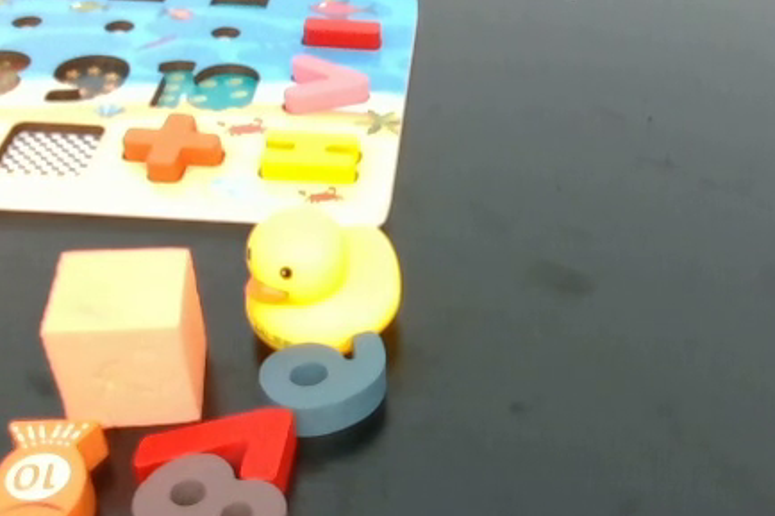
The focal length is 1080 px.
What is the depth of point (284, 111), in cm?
38.1
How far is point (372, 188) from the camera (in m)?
0.354
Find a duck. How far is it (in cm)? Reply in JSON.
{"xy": [318, 279], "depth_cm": 28.4}
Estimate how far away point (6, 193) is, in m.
0.339
